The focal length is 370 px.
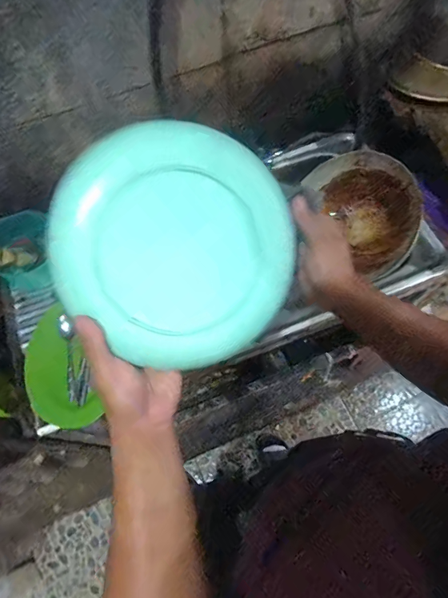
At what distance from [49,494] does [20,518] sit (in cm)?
10.6

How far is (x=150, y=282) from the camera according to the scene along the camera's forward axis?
1.182ft

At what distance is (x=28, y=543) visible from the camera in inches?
47.62

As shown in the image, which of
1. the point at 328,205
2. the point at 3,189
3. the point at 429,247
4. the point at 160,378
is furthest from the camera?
the point at 328,205

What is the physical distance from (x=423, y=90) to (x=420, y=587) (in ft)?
3.16

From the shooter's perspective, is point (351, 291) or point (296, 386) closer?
point (351, 291)

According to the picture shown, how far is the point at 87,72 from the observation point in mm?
549

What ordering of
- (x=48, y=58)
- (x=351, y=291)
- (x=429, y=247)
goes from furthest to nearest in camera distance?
1. (x=429, y=247)
2. (x=48, y=58)
3. (x=351, y=291)

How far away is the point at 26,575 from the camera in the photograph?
1180mm

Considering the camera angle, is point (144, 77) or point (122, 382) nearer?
point (122, 382)

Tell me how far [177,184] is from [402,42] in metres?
0.57

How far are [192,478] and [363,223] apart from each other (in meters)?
1.03

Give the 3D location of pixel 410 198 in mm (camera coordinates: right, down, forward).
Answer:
(377, -203, 744)

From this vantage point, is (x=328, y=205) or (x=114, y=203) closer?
(x=114, y=203)

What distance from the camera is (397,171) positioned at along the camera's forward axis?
2.441 feet

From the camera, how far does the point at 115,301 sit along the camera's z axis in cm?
34.7

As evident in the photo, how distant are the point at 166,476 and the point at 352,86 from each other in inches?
30.91

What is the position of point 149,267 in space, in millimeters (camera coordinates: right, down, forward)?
(-72, -30, 358)

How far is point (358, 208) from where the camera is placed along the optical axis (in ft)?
2.73

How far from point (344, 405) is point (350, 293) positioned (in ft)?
3.60

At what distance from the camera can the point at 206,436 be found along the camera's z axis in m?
1.35

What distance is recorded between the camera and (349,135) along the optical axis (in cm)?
84.4

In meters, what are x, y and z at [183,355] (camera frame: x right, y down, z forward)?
(-0.041, 0.058, 0.377)
